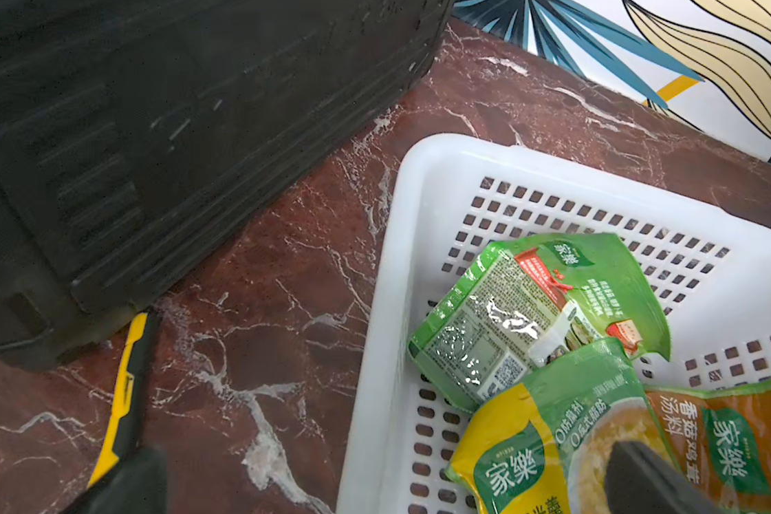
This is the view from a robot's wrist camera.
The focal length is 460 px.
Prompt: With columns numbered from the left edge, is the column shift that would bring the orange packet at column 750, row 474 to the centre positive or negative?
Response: negative

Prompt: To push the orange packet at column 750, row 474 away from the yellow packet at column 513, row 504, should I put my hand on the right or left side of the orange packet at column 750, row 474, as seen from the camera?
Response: left

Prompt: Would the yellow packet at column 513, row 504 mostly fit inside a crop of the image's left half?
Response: no

